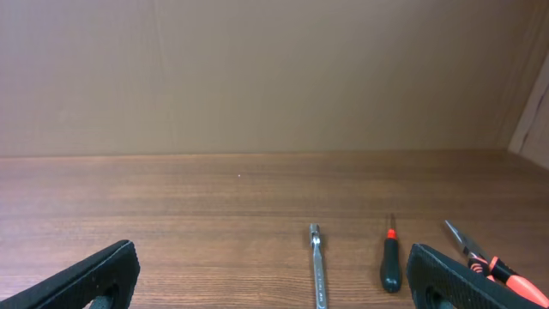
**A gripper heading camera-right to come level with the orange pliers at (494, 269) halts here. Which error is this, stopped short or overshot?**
stopped short

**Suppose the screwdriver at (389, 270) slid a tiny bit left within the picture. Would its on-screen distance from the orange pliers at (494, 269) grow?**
yes

